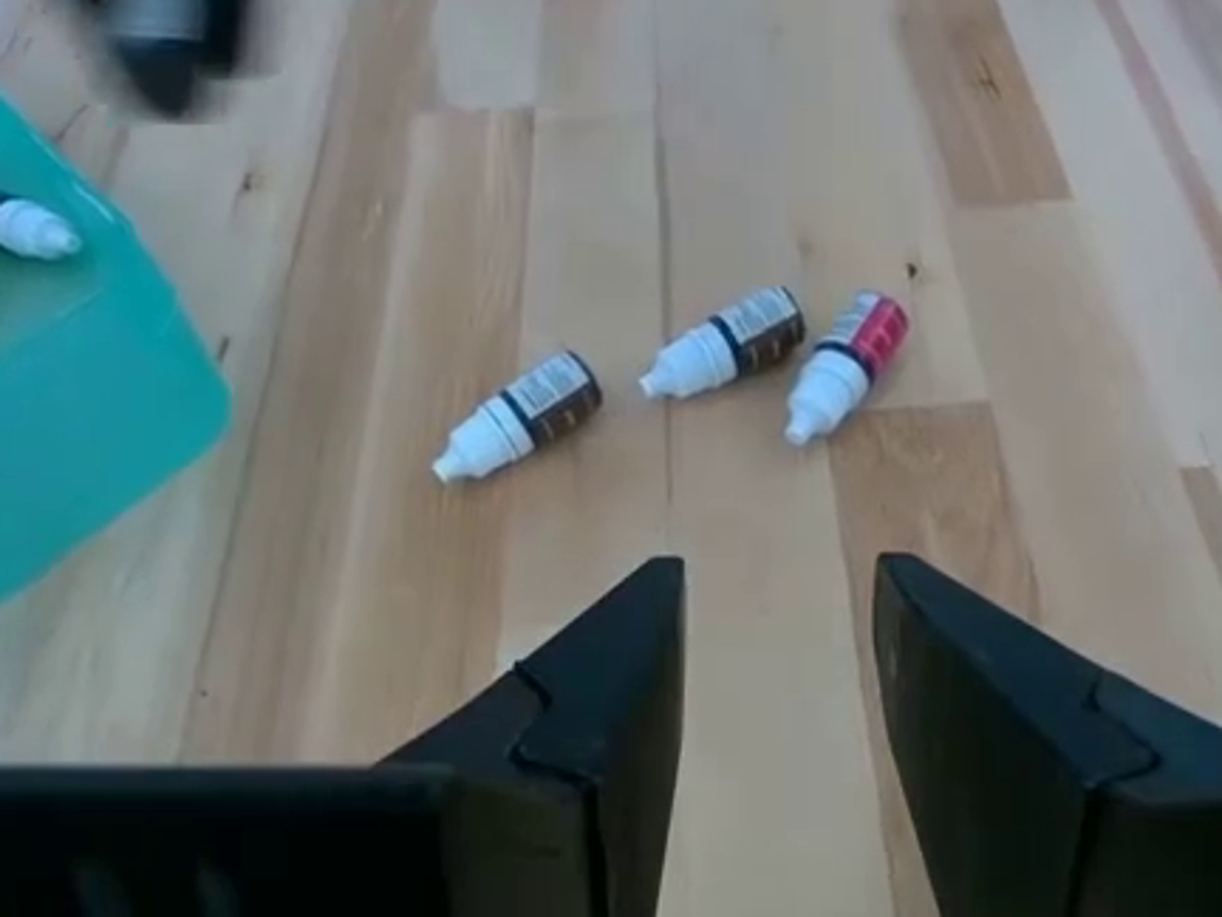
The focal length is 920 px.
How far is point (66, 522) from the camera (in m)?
0.240
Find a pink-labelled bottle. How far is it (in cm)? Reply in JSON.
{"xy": [861, 343], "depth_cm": 24.5}
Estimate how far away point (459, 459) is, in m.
0.240
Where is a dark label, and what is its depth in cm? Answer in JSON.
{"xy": [555, 394], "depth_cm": 24.4}
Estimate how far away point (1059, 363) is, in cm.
25.9
